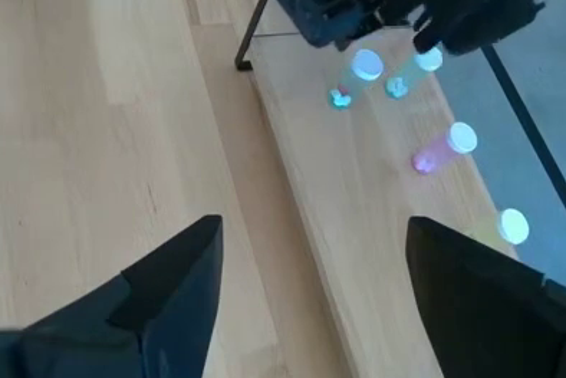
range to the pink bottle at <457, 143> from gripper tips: 31.6 centimetres
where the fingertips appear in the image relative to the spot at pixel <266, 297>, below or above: above
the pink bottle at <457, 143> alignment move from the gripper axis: 14.6 centimetres right; 6.9 centimetres down
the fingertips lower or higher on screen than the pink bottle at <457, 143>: lower
